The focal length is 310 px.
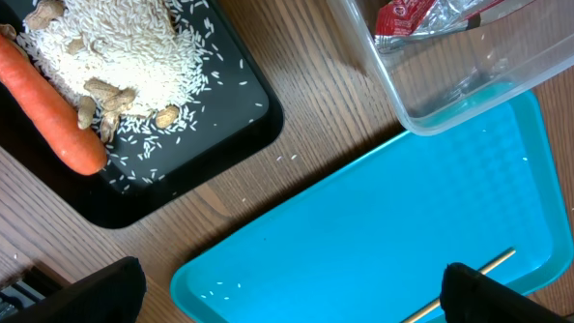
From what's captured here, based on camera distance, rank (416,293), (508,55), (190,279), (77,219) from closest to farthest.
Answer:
(508,55), (77,219), (190,279), (416,293)

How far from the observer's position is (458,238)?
360 millimetres

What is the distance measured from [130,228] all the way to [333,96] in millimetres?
237

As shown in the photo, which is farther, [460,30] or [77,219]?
[77,219]

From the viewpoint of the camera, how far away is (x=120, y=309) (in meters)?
0.084

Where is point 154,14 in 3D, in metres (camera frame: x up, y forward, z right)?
(0.105, 0.226, -0.095)

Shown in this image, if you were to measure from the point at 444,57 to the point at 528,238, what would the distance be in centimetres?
26.3

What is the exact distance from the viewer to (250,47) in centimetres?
25.1

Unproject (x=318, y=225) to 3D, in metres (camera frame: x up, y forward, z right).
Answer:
(-0.068, 0.333, 0.033)

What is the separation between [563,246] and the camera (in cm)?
36.7

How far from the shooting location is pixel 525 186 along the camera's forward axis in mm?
335

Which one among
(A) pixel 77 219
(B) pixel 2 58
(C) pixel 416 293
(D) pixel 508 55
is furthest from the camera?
(C) pixel 416 293

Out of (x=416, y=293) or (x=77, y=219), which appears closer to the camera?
(x=77, y=219)

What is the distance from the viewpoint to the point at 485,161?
1.038 ft

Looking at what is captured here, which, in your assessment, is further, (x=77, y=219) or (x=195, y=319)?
(x=195, y=319)

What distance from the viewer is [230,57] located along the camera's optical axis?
0.250m

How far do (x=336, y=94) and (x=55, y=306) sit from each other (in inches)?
9.66

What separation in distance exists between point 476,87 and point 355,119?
109 mm

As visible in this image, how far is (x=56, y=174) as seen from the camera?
0.833 feet

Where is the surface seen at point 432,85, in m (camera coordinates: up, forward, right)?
(0.067, 0.275, 0.129)

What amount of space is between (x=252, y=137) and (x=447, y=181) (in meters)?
0.208

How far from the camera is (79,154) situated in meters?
0.246

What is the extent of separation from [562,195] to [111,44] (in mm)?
476
